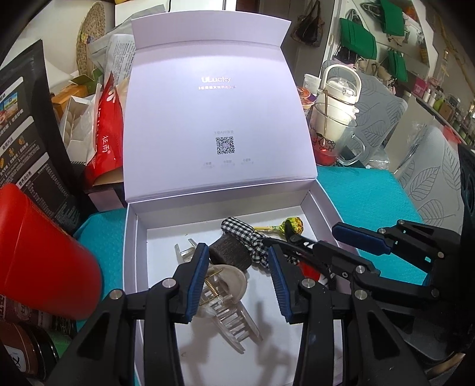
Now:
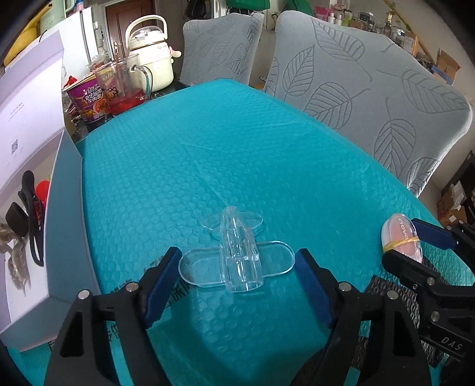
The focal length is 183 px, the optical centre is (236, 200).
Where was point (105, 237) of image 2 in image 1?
hidden
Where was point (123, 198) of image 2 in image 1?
hidden
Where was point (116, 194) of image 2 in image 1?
hidden
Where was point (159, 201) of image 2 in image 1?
hidden
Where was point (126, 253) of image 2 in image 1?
hidden
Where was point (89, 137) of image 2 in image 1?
hidden
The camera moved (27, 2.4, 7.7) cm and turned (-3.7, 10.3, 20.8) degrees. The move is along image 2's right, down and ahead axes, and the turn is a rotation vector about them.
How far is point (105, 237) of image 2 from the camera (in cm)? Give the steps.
Match in image 1: hidden, so can't triangulate
Depth ≈ 12.5 cm
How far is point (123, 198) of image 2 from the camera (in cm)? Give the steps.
Match in image 1: hidden, so can't triangulate
Depth ≈ 14.8 cm
